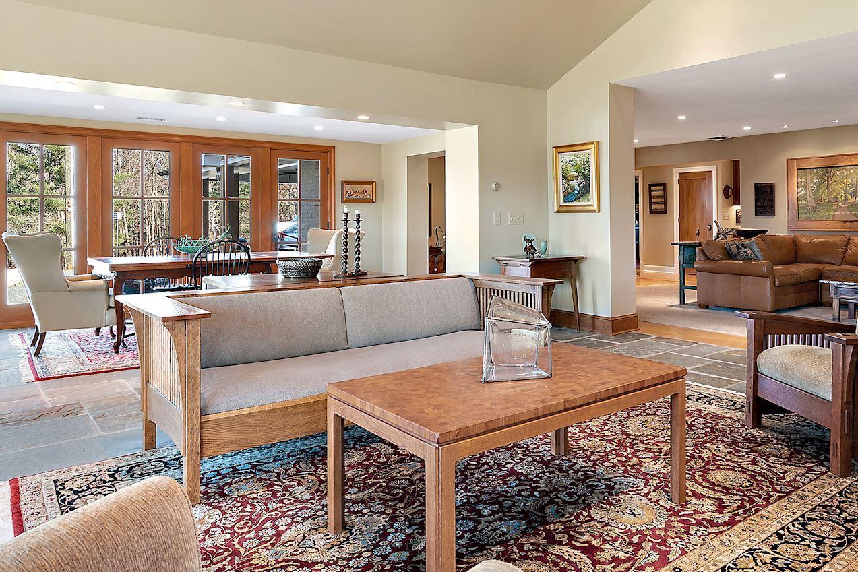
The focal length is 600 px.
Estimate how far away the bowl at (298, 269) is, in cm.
413.8
